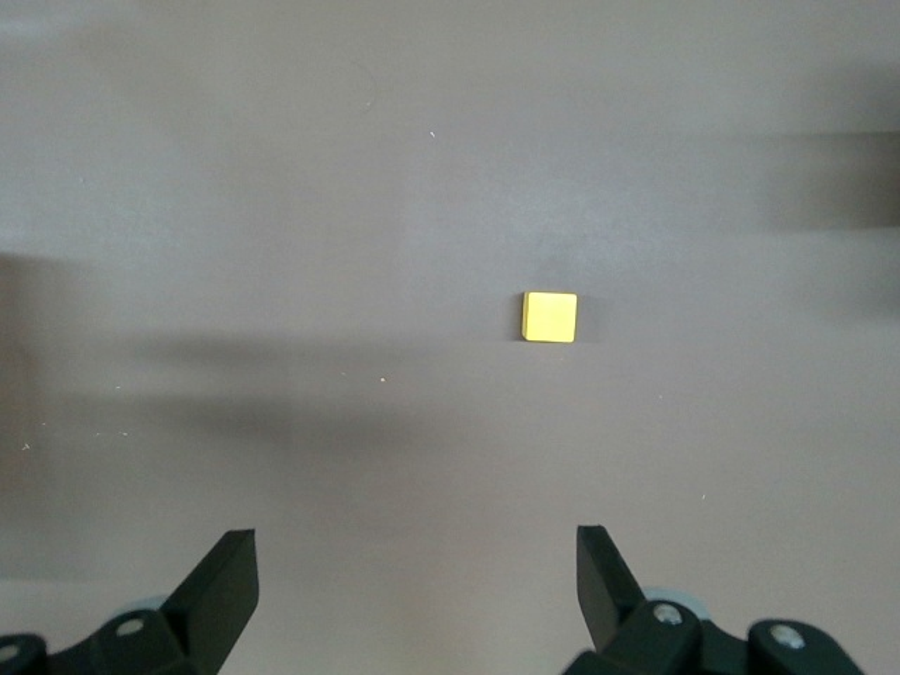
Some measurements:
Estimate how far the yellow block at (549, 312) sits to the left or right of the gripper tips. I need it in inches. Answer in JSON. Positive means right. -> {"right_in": 4.4}
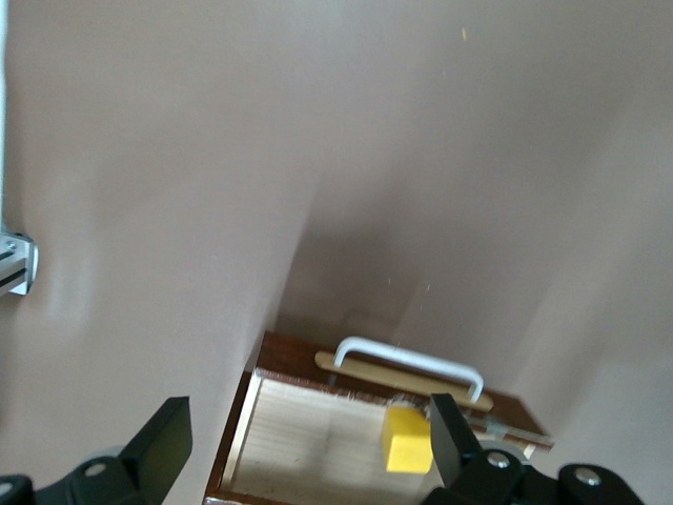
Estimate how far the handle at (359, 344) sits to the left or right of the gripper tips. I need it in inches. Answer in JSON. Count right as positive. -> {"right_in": 1.3}
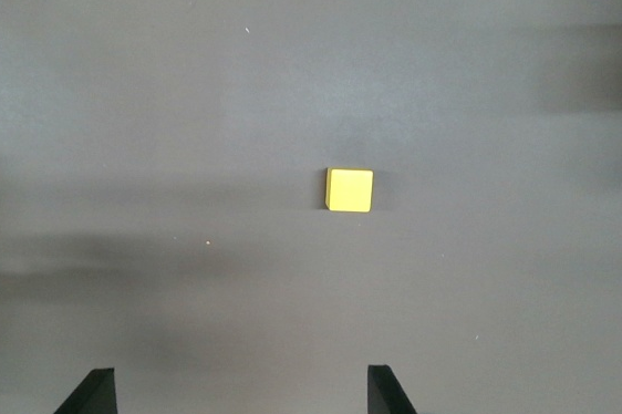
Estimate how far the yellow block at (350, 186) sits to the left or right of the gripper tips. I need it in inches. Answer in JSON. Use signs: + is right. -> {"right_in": 4.3}
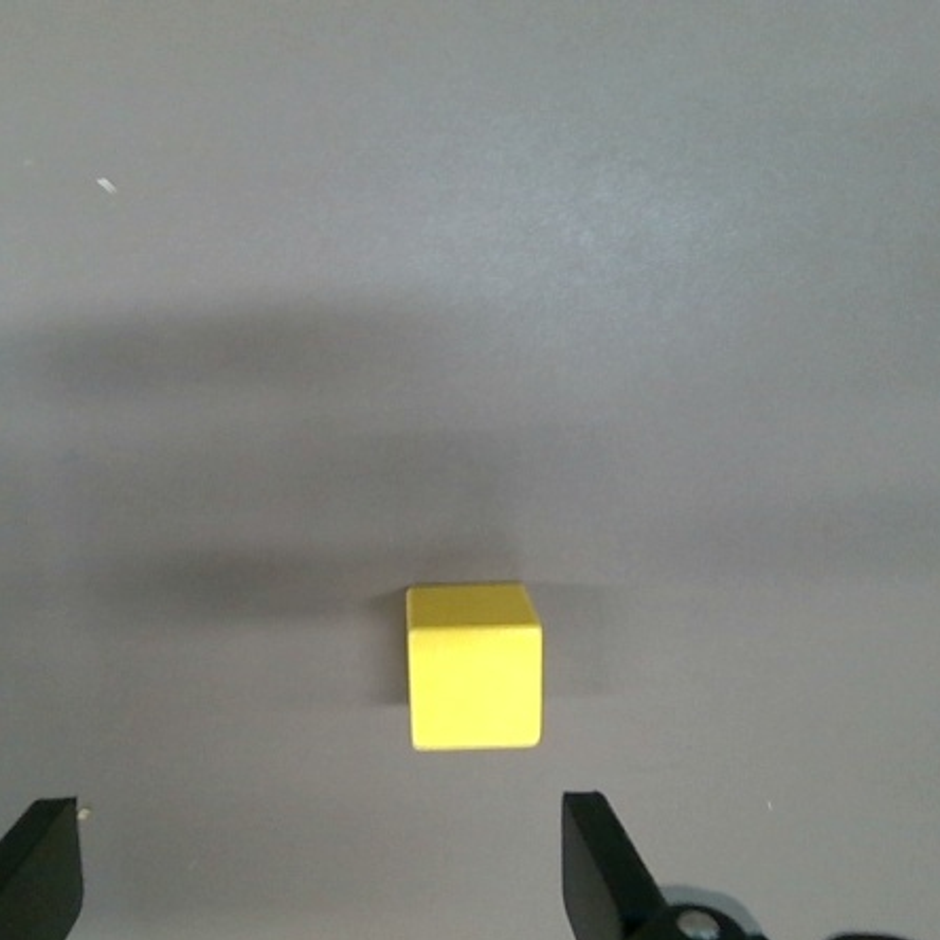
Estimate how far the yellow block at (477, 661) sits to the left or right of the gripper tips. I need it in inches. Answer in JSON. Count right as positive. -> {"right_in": 2.0}
